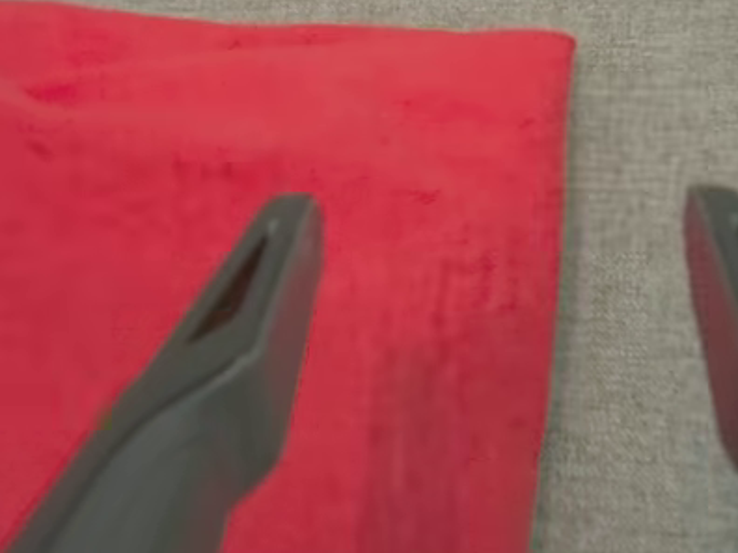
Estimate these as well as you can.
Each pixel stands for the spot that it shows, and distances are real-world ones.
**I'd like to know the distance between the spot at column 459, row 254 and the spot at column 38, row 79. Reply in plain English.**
Straight-line distance, the spot at column 459, row 254 to the spot at column 38, row 79: 10.4 cm.

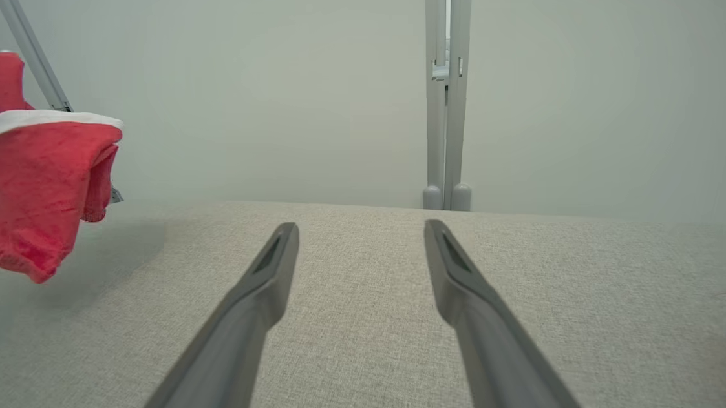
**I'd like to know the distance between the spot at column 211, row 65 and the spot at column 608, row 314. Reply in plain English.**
Straight-line distance, the spot at column 211, row 65 to the spot at column 608, row 314: 77.2 cm.

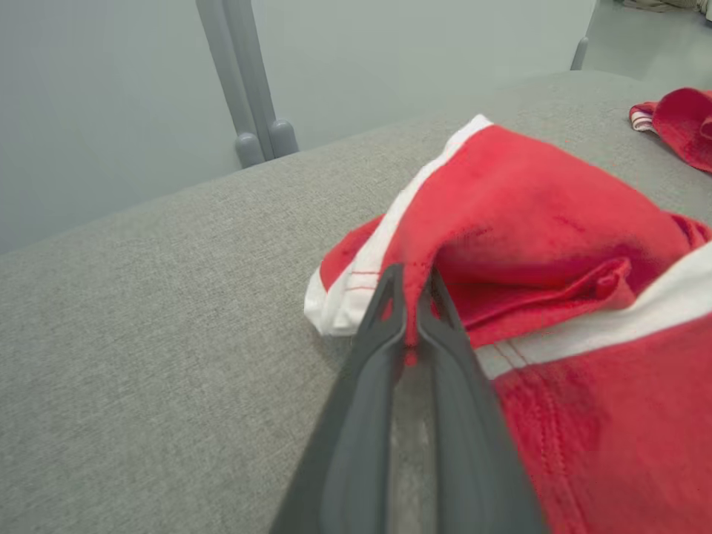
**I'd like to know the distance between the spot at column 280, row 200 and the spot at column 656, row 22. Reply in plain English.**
Straight-line distance, the spot at column 280, row 200 to the spot at column 656, row 22: 294.9 cm.

